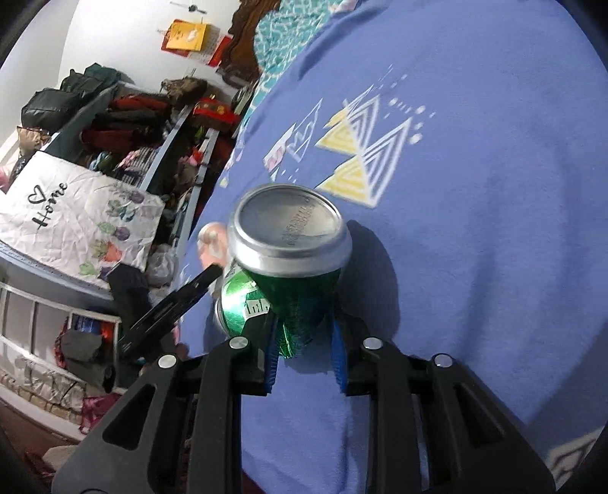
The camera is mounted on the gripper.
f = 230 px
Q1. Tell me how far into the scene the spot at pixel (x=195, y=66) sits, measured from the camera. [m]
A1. 1.64 m

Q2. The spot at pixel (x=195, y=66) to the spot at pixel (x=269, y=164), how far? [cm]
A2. 236 cm

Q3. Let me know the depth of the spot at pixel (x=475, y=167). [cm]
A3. 9 cm

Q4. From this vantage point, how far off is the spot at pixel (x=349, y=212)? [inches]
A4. 6 in

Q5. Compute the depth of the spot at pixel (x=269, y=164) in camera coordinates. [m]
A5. 0.33 m

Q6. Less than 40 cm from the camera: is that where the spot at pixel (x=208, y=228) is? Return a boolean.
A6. true

